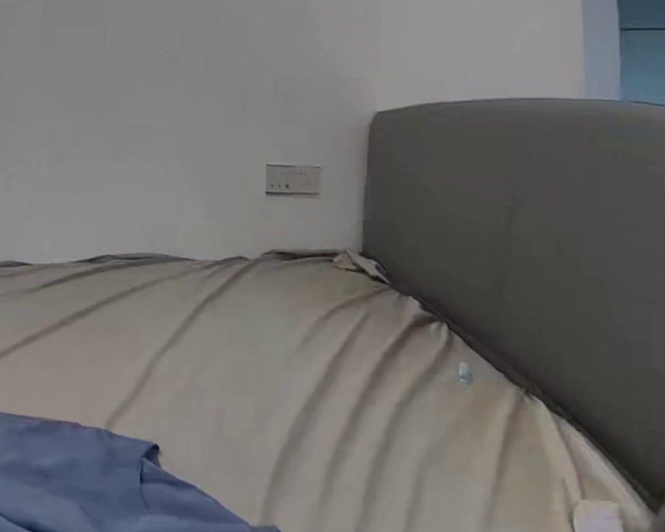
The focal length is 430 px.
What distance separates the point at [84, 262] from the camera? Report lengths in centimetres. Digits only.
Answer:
121.9
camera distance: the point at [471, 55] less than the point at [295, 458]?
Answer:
No
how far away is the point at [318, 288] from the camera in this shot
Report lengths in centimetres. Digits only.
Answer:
113.0
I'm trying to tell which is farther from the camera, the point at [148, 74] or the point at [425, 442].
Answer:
point at [148, 74]
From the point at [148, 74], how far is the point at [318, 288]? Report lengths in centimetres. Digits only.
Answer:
82.3
